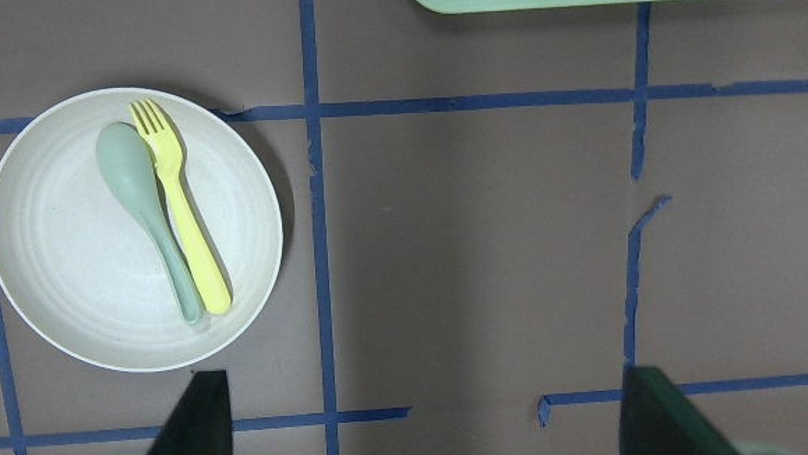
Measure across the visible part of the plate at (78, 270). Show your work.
Actual span ≈ 19.8 cm
Opposite edges: (134, 88), (134, 370)
Span in pixels = 370 − 88 = 282 px
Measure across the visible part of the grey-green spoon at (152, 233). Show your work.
Actual span ≈ 14.6 cm
Opposite edges: (109, 124), (187, 320)
Span in pixels = √((187 − 109)² + (320 − 124)²) = 211 px
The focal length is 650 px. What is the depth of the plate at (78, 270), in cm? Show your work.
Depth = focal length × actual span / span in pixels = 650 × 19.8 / 282 = 45.6 cm
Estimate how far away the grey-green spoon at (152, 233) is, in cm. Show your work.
Depth = focal length × actual span / span in pixels = 650 × 14.6 / 211 = 45.0 cm
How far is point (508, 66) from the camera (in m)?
0.46
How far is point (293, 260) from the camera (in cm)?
47.8
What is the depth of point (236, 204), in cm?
46.3
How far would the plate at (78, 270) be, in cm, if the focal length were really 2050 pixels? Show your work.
Depth = focal length × actual span / span in pixels = 2050 × 19.8 / 282 = 143.9 cm
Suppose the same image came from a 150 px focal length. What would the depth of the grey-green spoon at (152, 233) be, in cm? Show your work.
Depth = focal length × actual span / span in pixels = 150 × 14.6 / 211 = 10.4 cm
